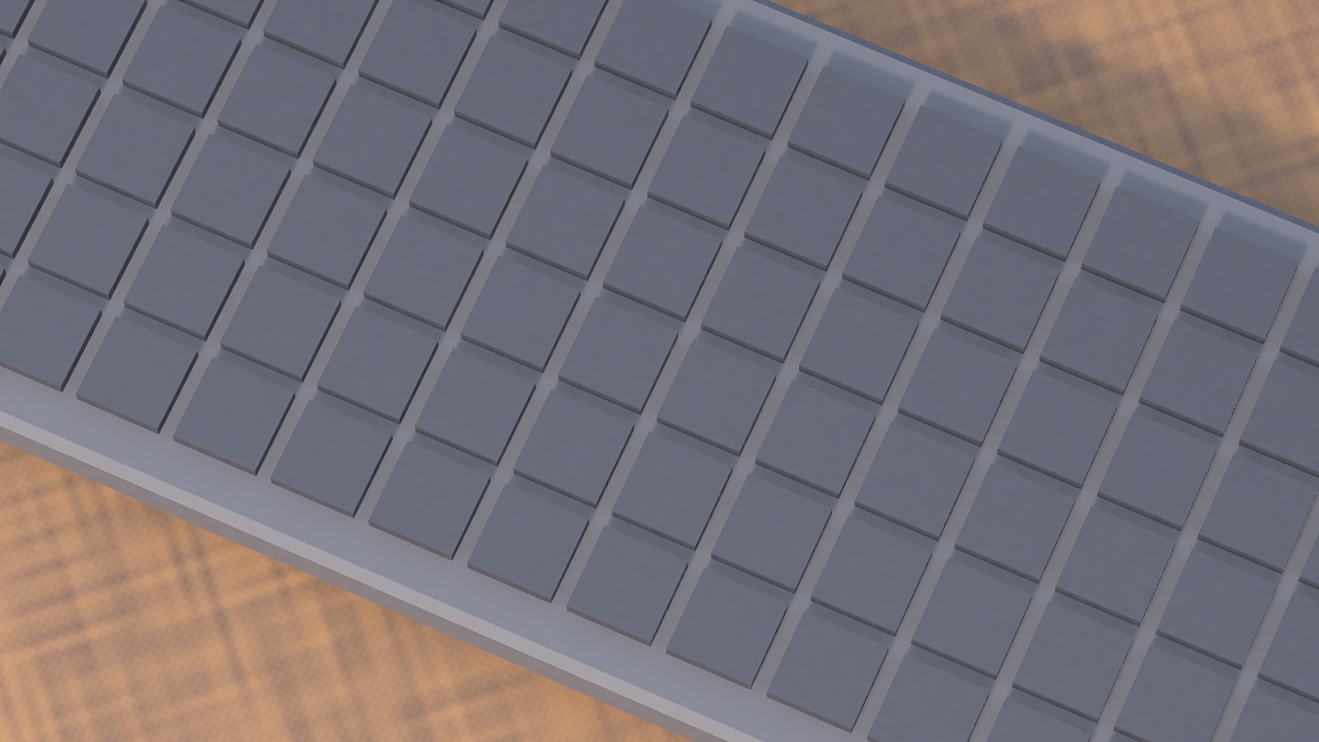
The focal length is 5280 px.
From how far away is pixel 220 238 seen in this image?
37.11 inches

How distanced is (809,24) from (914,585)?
108 mm

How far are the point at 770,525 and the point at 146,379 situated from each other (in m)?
0.113

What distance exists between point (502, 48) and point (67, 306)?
0.091 meters

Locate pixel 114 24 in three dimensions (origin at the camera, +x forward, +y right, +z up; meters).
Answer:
(0.953, -0.098, 0.063)

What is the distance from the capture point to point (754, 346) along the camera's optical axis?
932mm

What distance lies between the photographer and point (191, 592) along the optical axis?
36.84 inches

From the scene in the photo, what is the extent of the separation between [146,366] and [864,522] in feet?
0.424

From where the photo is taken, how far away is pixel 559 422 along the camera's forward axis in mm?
928

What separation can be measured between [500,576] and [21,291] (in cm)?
10.1

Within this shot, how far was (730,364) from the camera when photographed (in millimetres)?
931

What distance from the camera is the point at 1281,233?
942 mm

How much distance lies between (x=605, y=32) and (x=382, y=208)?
53mm

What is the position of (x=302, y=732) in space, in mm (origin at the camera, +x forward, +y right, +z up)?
(927, -63, -63)

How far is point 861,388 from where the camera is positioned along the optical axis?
92.9 cm

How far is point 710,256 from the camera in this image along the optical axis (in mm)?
938

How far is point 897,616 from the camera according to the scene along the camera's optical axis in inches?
36.05

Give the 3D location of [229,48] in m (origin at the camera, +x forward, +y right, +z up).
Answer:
(0.951, -0.077, 0.058)
